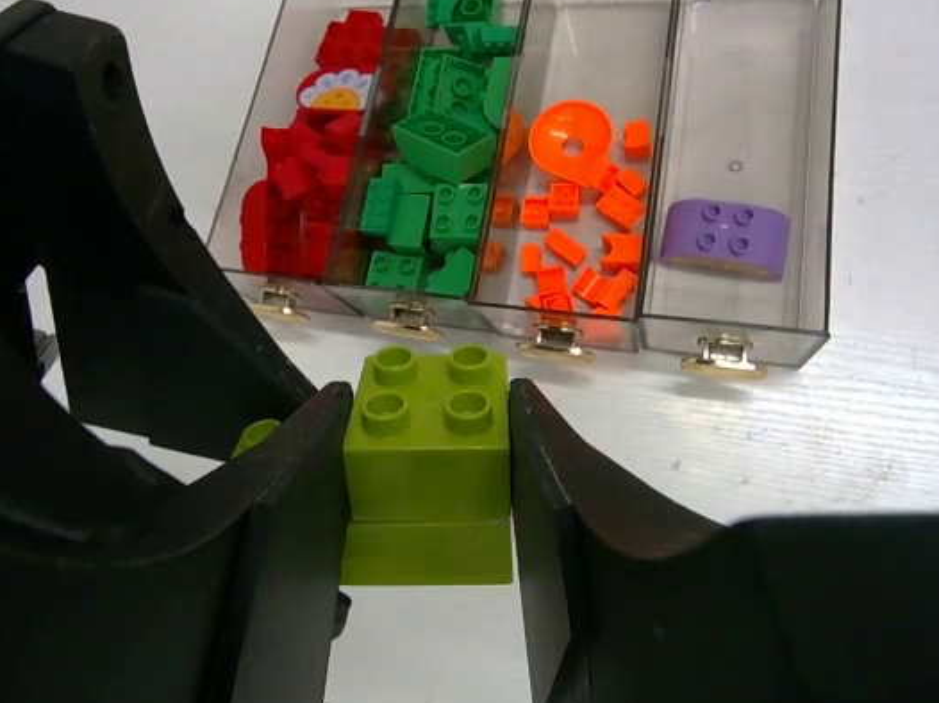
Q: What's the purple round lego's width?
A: 36 mm
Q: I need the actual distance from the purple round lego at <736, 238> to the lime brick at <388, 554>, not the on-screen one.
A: 275 mm
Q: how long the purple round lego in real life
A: 61 mm
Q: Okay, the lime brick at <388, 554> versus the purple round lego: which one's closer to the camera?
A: the lime brick
